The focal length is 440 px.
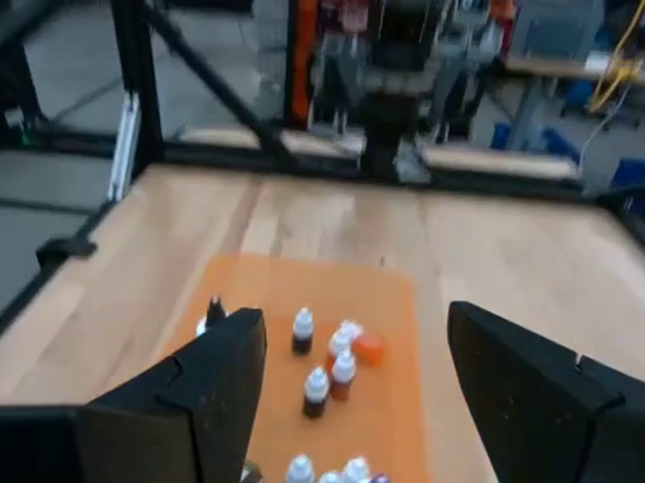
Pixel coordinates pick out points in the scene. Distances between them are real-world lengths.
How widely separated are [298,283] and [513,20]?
2036 mm

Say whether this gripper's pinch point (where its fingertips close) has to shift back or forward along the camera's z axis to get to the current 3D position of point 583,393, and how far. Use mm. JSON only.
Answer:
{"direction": "back", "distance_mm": 47}

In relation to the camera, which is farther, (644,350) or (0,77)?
(0,77)

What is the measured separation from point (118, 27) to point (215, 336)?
0.616 meters

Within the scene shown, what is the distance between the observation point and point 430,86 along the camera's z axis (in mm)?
424

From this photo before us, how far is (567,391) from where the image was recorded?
6.4 cm

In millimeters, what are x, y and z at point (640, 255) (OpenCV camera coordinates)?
(427, 19, 586)

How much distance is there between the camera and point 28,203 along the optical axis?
2.032 meters

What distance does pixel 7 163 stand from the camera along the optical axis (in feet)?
7.710

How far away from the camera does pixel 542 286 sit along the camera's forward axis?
51.2 cm

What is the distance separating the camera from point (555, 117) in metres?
3.473

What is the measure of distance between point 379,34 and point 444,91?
9.1 centimetres

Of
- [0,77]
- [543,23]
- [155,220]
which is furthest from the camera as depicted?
[543,23]

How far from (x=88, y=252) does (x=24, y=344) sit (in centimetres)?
13.0

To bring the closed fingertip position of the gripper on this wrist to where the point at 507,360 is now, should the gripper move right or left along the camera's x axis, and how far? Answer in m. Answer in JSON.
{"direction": "right", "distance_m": 0.025}

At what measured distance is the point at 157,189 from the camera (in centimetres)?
61.7

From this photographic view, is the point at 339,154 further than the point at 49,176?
No

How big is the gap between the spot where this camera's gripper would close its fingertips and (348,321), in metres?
0.330

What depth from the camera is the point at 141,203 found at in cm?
58.3

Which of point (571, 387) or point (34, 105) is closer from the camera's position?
point (571, 387)

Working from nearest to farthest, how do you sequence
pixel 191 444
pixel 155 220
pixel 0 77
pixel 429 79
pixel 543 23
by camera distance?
pixel 191 444 < pixel 429 79 < pixel 155 220 < pixel 0 77 < pixel 543 23

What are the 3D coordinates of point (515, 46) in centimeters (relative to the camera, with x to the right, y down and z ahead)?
(88.0, -89.3, 199.3)

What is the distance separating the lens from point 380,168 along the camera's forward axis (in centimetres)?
67.3

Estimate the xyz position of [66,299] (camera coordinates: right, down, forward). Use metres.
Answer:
(-0.254, 0.058, 0.425)

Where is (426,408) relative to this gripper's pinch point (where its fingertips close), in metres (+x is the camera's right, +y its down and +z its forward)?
(0.078, 0.121, 0.254)

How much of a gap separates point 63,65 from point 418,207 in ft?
12.171

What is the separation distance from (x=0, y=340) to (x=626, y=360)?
23.03 inches
